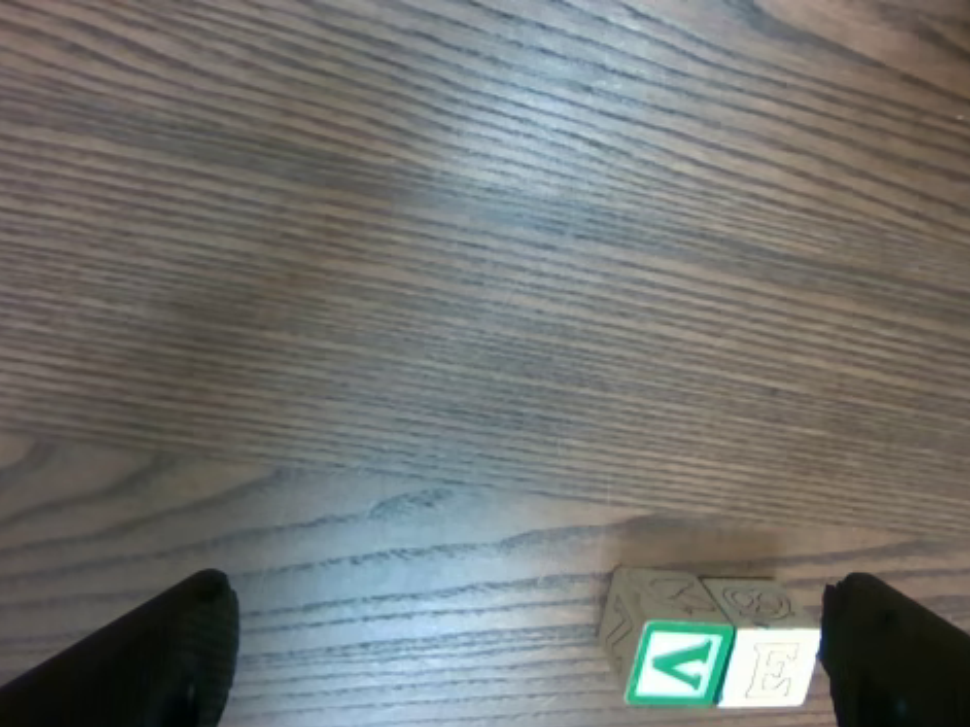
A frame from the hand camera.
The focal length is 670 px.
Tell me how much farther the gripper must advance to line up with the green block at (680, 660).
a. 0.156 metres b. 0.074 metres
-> b.
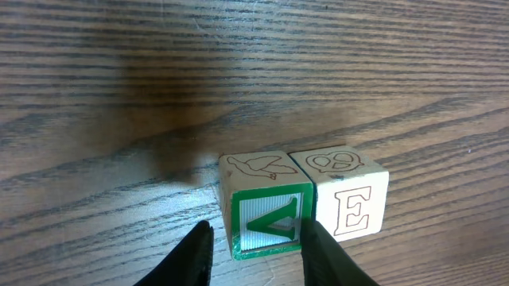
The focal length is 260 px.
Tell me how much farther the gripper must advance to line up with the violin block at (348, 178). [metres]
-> 0.009 metres
